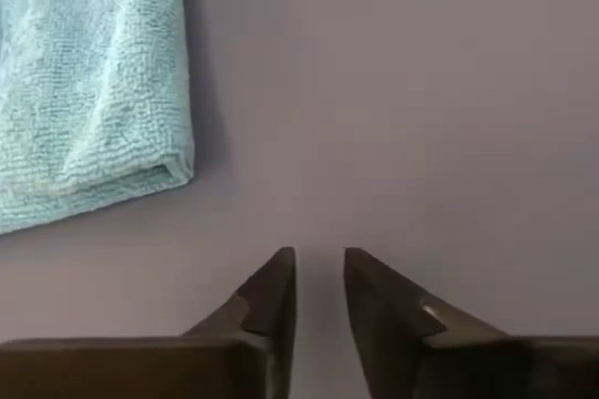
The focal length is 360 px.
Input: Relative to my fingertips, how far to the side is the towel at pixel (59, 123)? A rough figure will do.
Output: Left 9 centimetres.
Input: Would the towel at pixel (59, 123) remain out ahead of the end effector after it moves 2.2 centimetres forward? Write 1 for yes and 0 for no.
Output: 1
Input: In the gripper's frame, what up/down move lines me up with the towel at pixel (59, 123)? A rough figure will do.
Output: Up 4 centimetres.
